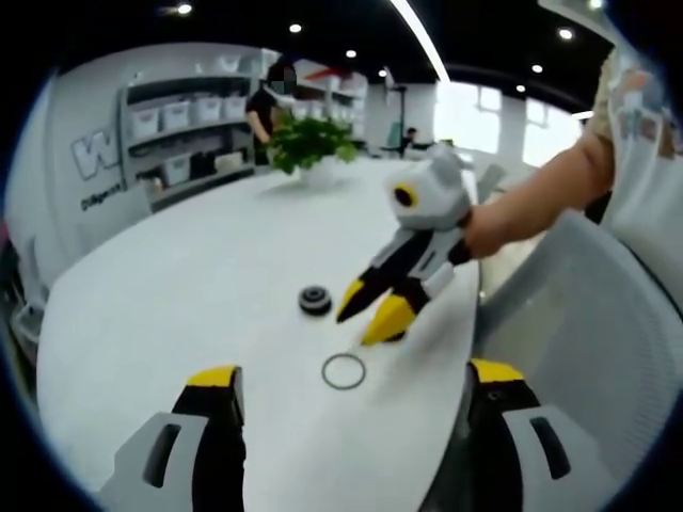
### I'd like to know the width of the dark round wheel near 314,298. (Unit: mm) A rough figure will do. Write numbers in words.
forty millimetres

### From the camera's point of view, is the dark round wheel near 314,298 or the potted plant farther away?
the potted plant

